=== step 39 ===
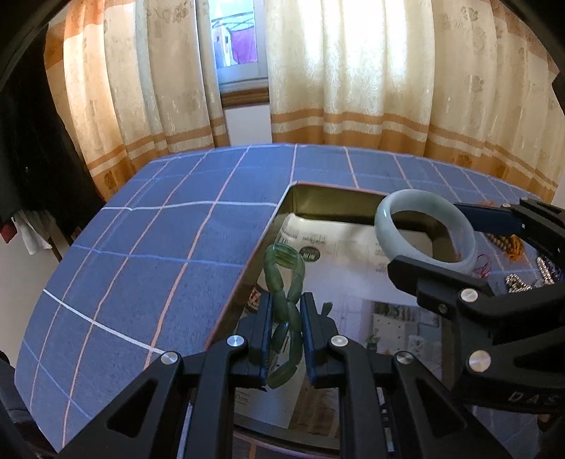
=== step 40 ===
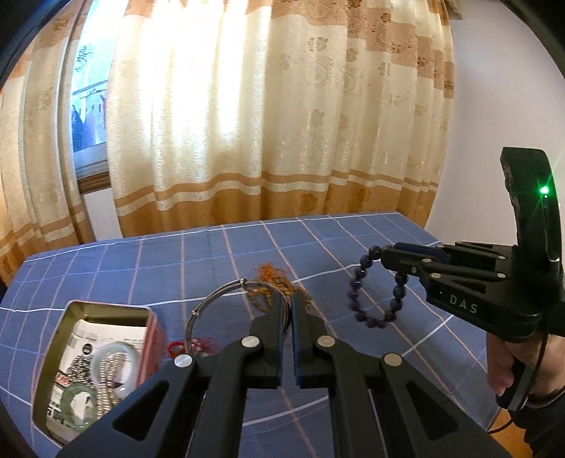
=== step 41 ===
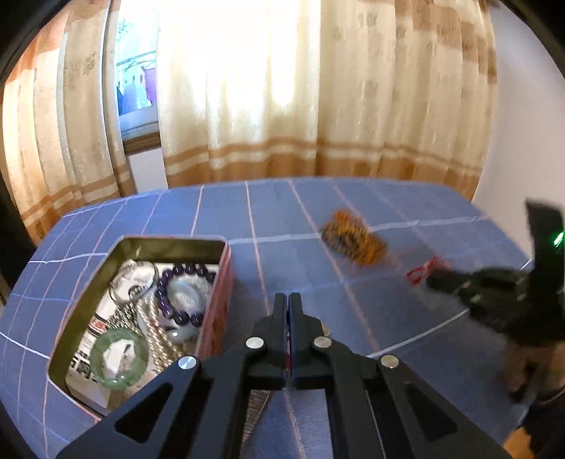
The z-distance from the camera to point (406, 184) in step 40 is 1138 mm.
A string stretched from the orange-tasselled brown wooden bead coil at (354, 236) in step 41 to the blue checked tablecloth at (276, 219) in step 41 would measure 123 mm.
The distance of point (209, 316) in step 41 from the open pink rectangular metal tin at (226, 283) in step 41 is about 51 mm.
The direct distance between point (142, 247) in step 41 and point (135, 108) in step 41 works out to 1323 mm.
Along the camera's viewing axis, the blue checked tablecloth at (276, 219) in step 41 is 334 mm out.
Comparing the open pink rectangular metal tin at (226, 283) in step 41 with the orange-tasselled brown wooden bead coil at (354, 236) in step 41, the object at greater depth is the orange-tasselled brown wooden bead coil.
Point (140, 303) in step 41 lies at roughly 168 mm from the camera.
